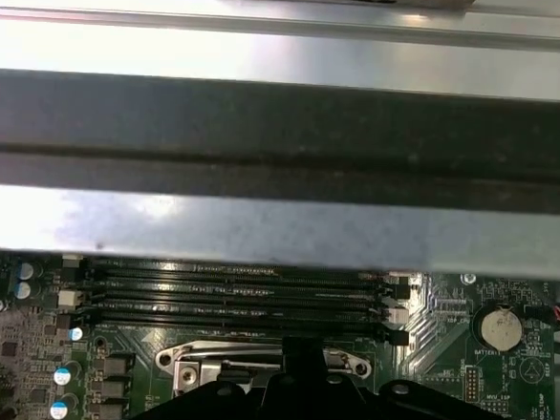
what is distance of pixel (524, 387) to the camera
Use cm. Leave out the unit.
18.3
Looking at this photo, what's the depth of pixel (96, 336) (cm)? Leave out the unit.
18.0
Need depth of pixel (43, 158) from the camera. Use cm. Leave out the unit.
3.9
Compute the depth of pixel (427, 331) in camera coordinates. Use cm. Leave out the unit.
18.4
